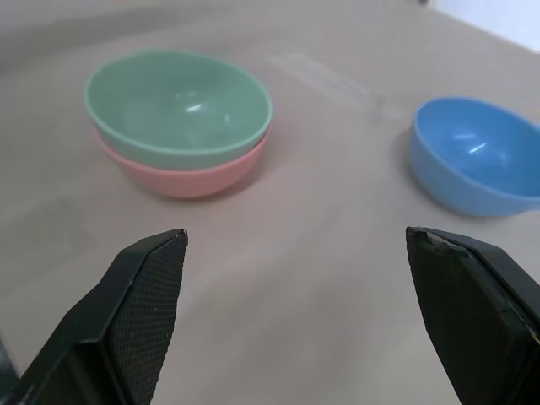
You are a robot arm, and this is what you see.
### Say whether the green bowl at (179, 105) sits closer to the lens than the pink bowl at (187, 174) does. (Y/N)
N

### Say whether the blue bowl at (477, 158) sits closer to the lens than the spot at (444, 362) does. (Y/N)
N

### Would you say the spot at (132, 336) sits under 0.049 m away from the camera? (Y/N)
N

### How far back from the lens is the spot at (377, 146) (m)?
0.350 m

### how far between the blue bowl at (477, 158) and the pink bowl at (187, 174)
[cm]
28.8 cm

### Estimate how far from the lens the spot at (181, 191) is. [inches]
9.3 in

